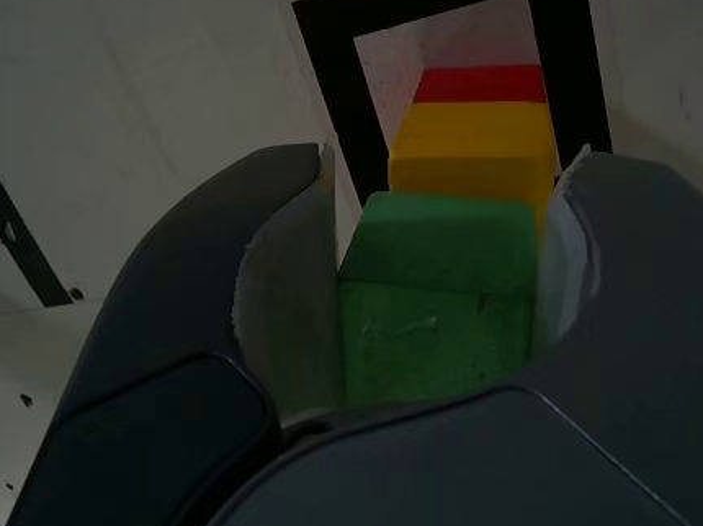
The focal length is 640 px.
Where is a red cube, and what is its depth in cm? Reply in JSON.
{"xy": [481, 84], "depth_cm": 20.8}
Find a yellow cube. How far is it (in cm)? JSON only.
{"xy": [474, 144], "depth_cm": 15.2}
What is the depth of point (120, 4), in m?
0.25
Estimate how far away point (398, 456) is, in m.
0.06
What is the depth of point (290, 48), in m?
0.24
